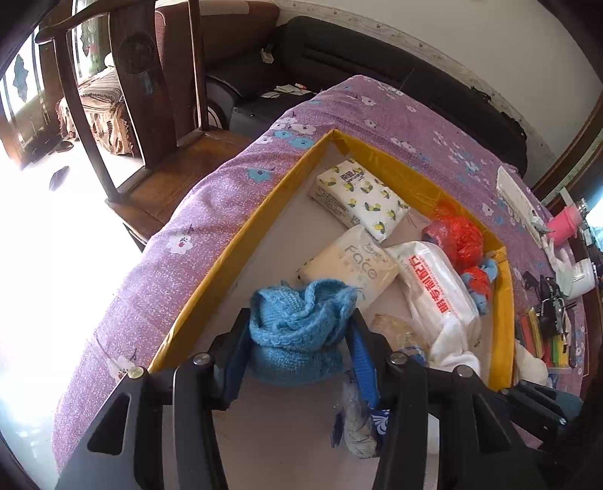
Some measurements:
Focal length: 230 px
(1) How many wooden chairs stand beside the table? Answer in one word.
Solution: One
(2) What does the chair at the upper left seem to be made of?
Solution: Dark wood
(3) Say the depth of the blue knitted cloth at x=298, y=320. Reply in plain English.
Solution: I'd say 3.7 in.
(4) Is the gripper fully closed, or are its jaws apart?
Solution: Open, with its jaws apart
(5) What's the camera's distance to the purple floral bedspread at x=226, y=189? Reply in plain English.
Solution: 6.8 in.
